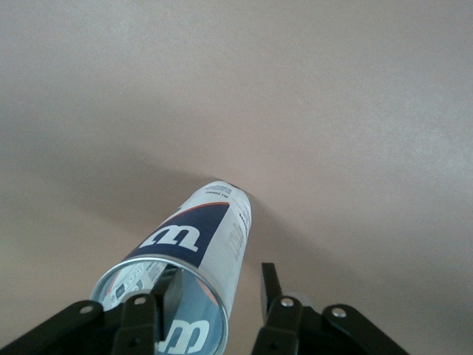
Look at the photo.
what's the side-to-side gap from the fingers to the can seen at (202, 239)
left: 13 mm
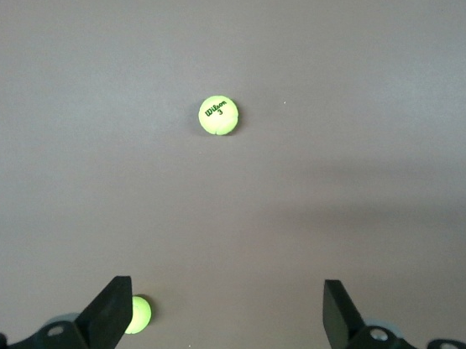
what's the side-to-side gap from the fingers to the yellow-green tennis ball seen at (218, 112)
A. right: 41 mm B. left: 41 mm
B.
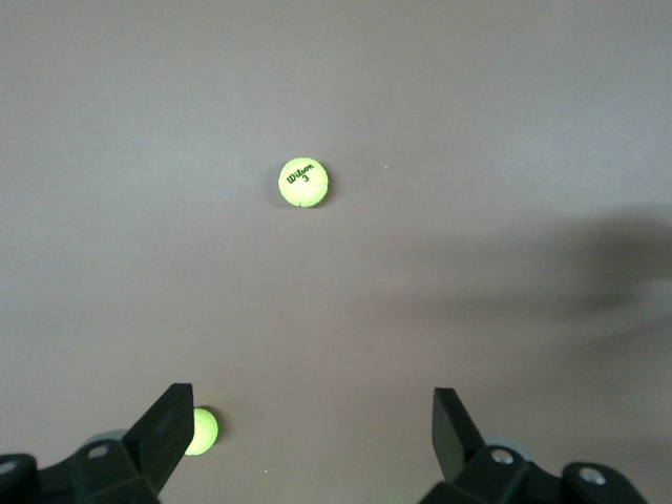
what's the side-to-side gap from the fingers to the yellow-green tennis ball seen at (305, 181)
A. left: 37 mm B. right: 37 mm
A.
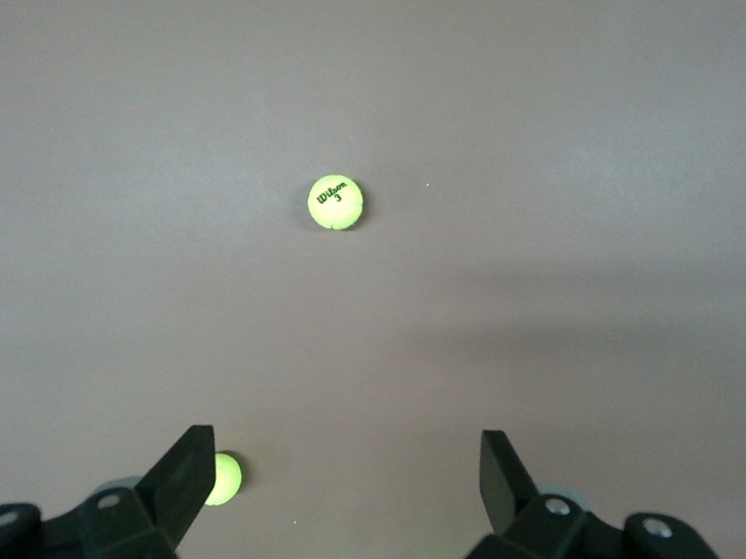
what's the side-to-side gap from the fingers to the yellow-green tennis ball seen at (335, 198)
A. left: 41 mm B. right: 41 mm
A.
